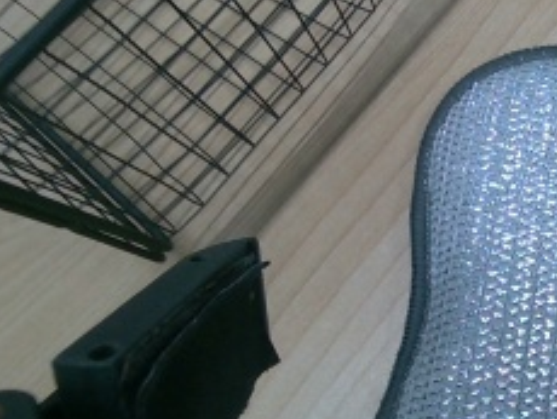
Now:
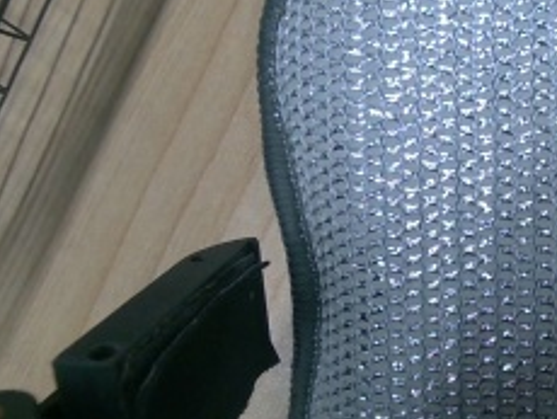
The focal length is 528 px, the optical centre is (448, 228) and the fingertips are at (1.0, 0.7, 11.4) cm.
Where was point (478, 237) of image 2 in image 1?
[550, 272]
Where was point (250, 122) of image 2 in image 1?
[401, 188]
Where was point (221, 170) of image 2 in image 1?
[373, 217]
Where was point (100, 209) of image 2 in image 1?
[284, 231]
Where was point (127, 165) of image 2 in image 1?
[310, 205]
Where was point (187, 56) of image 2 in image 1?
[369, 144]
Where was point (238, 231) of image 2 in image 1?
[376, 258]
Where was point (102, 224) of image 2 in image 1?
[283, 241]
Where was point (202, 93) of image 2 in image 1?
[373, 166]
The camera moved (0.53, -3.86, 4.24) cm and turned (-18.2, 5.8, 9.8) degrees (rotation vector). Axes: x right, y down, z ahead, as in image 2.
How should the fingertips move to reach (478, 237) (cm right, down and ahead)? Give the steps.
In image 1: (550, 272)
Lens distortion: small
Corrected for the turn = (550, 272) rotated by (18.2, -5.8, -9.8) degrees = (489, 89)
Disparity in y = 89 - 237 = -148 px
Pixels from centre = 89 - 228 = -139 px
Depth = (focal length · move down - pixels from centre · move ahead) / disparity = (528 · (-3.86) - (-139) · 4.24) / (-148) = (-2038.08 - (-589.36)) / (-148) = -1448.72 / (-148) = 9.8 cm
Right of the camera = (x - centre x) · depth / focal length = (478 - 448) · 9.8 / 528 = 0.6 cm
Down from the camera = (y - centre y) · depth / focal length = (237 - 228) · 9.8 / 528 = 0.2 cm
Offset = (right, down, depth) - fingertips = (0.6, 0.2, 9.8) - (1.0, 0.7, 11.4) = (-0.4, -0.5, -1.6) cm
If I closed now, would that point be between the fingertips? maybe
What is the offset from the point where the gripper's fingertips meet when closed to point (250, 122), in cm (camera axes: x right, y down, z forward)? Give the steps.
In image 1: (401, 188)
Lens distortion: small
Corrected for the turn = (401, 188) rotated by (18.2, -5.8, -9.8) degrees = (318, 22)
Disparity in y = 22 - 122 = -100 px
Pixels from centre = 22 - 228 = -206 px
Depth = (focal length · move down - pixels from centre · move ahead) / disparity = (528 · (-3.86) - (-206) · 4.24) / (-100) = (-2038.08 - (-873.44)) / (-100) = -1164.64 / (-100) = 11.6 cm
Right of the camera = (x - centre x) · depth / focal length = (250 - 448) · 11.6 / 528 = -4.3 cm
Down from the camera = (y - centre y) · depth / focal length = (122 - 228) · 11.6 / 528 = -2.3 cm
Offset = (right, down, depth) - fingertips = (-4.3, -2.3, 11.6) - (1.0, 0.7, 11.4) = (-5.3, -3.0, 0.2) cm
If I closed now, would that point be between the fingertips? no
